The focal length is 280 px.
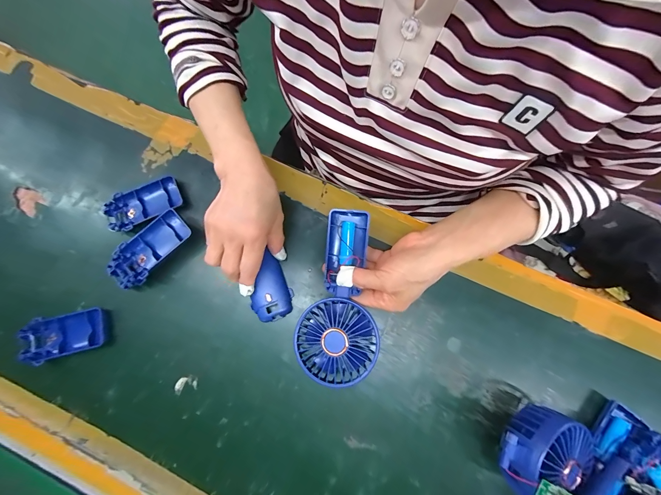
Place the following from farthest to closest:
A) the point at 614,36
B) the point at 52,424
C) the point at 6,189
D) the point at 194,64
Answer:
the point at 6,189, the point at 52,424, the point at 194,64, the point at 614,36

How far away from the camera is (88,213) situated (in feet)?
1.20

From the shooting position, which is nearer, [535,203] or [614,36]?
[614,36]

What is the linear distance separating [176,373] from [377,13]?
0.39 metres

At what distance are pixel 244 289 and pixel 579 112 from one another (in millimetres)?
317

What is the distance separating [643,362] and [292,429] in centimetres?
41.7

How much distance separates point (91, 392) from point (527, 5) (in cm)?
51.2

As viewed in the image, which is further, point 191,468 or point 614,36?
point 191,468

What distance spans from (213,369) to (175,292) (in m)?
0.11

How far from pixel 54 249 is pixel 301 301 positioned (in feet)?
1.07

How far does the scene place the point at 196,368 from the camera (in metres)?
0.33

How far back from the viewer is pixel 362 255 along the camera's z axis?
0.31m

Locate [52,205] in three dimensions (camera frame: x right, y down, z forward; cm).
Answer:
(-36.5, -5.5, 37.0)

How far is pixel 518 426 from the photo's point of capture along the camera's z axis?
271mm

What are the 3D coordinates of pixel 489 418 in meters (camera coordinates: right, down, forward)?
(0.177, 0.191, 0.314)

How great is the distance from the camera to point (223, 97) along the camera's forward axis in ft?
0.93

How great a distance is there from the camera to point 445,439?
31.0cm

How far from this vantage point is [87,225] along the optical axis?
368 mm

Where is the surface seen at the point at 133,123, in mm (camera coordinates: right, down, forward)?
(-270, -170, 386)

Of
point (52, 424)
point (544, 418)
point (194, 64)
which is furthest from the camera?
point (52, 424)

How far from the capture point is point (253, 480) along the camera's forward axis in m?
0.30

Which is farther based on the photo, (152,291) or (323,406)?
(152,291)

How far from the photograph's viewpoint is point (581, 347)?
1.090 feet
